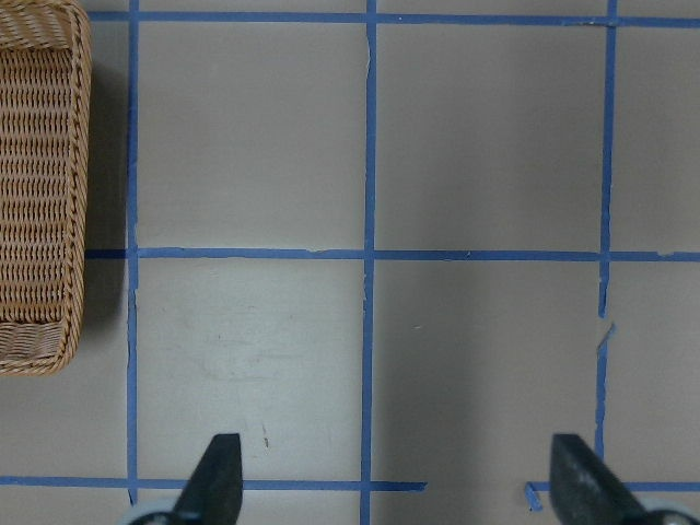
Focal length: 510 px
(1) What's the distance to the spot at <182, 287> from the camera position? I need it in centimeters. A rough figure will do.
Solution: I'd estimate 52 centimeters.
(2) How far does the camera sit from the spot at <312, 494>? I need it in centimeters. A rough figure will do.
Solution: It's 52 centimeters away.
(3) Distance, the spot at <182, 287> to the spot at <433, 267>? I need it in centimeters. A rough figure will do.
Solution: It's about 26 centimeters.
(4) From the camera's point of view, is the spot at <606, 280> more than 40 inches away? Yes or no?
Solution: No
